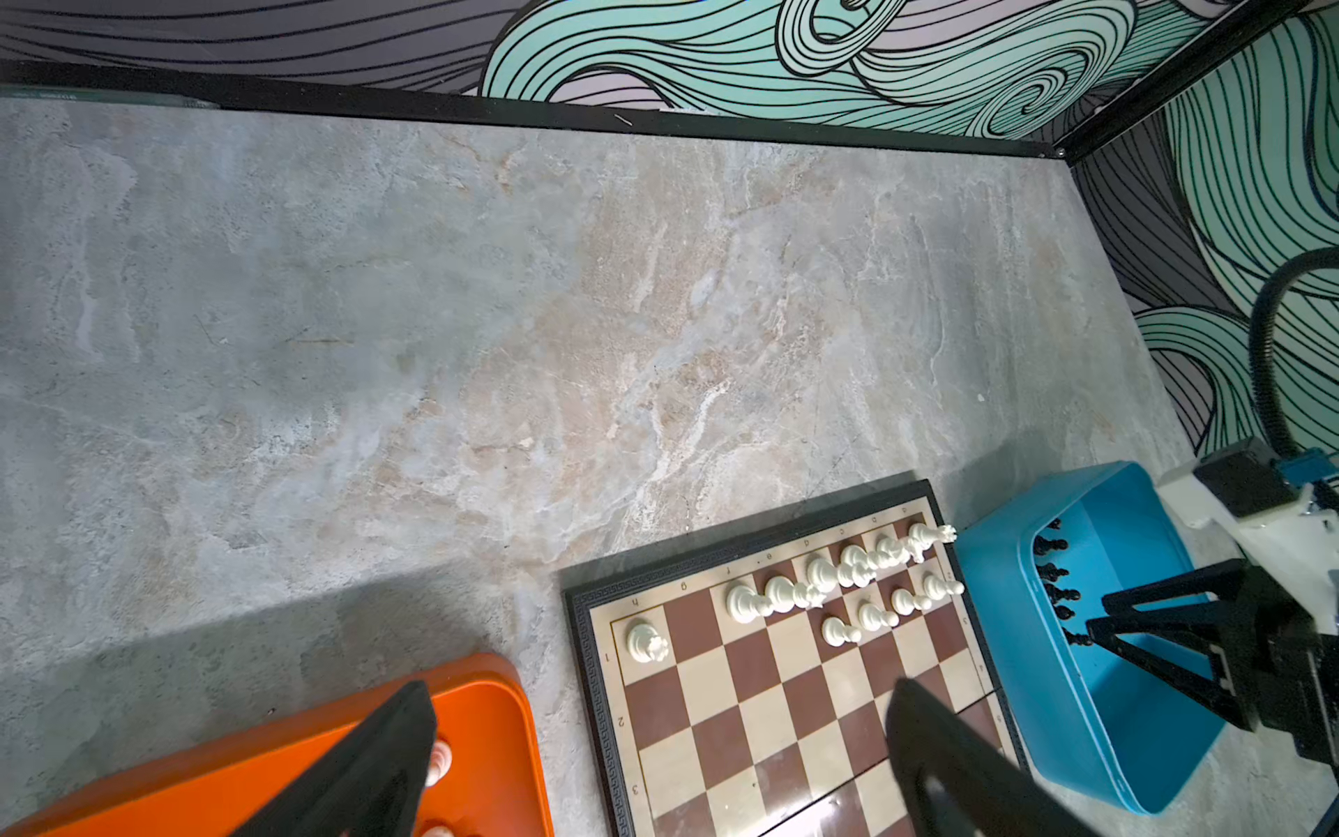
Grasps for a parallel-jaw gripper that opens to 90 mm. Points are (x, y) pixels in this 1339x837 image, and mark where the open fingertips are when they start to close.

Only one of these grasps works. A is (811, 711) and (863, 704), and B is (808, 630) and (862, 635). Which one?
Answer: B

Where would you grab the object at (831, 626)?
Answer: [[812, 644], [859, 621]]

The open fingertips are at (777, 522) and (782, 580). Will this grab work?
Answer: No

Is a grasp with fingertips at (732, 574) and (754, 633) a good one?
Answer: Yes

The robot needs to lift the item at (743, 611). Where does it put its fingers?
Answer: [[742, 565], [746, 643]]

